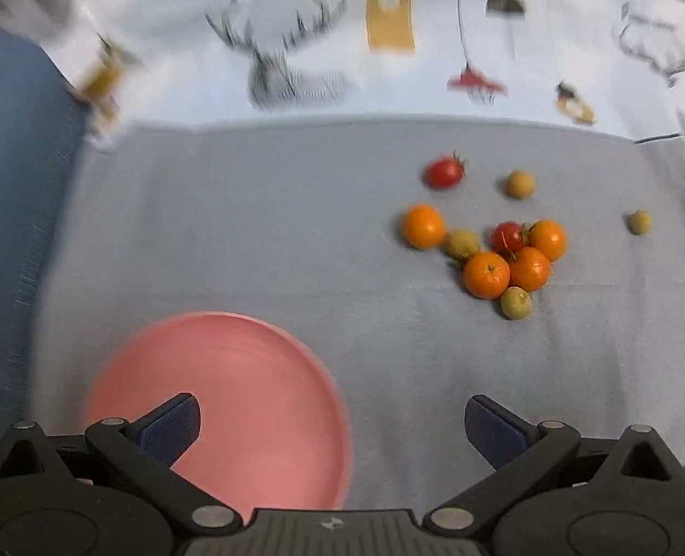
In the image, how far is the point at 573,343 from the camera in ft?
1.005

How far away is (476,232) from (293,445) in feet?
0.784

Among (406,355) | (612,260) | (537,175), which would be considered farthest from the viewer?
(537,175)

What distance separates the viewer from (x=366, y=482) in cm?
26.0

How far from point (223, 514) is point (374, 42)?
53.6 cm

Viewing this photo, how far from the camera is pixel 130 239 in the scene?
0.341 m

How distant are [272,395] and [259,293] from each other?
88 millimetres

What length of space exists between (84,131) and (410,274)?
16.78 inches

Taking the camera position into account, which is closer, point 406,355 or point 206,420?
point 206,420

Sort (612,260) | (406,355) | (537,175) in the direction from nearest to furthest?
(406,355) → (612,260) → (537,175)

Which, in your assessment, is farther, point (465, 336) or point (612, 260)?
point (612, 260)

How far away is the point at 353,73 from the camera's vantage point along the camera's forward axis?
1.473 ft

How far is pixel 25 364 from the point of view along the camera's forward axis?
26.4 centimetres

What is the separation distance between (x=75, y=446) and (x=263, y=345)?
0.688 ft

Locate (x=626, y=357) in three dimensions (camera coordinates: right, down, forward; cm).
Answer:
(25.6, 6.7, 29.8)

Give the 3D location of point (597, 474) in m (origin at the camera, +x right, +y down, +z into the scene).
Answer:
(0.052, 0.039, 0.064)

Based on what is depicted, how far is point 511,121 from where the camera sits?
422mm

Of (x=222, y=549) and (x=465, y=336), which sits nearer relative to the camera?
(x=222, y=549)

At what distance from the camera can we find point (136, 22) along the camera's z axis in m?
0.401

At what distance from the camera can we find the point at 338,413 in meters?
0.261

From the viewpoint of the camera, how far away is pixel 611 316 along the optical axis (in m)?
0.316

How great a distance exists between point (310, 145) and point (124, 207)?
0.196 m

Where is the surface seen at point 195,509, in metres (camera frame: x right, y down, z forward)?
(-0.025, 0.040, 0.059)
